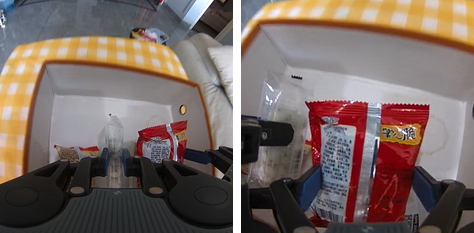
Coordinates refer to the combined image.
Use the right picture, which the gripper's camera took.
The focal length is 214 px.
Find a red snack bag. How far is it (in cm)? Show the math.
Position in the image: (394, 144)
Opposite edges: (313, 164), (416, 159)
Span in pixels = √((416 − 313)² + (164 − 159)²) = 103 px
True span ≈ 7.0 cm
Depth = focal length × true span ÷ span in pixels = 214 × 7.0 ÷ 103 = 14.5 cm
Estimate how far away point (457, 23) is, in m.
0.341
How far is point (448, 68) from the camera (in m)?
0.228
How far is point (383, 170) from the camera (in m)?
0.135
